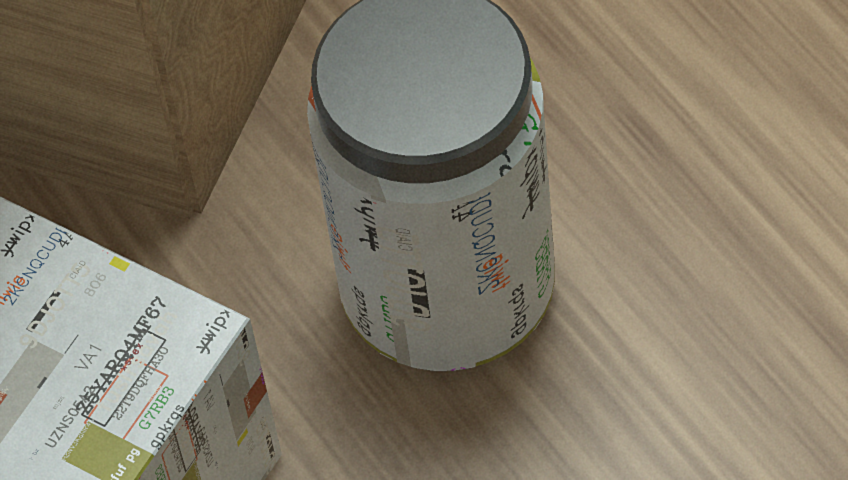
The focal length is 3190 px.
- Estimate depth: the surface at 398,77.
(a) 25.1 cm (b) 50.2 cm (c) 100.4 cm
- c
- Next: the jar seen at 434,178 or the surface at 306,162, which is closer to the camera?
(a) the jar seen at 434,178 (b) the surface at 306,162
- a
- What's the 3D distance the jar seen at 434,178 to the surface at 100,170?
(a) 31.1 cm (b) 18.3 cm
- b
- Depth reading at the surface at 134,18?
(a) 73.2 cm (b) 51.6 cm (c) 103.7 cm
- c
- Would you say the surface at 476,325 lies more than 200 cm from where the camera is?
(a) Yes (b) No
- b
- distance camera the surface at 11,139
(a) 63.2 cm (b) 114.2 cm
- b
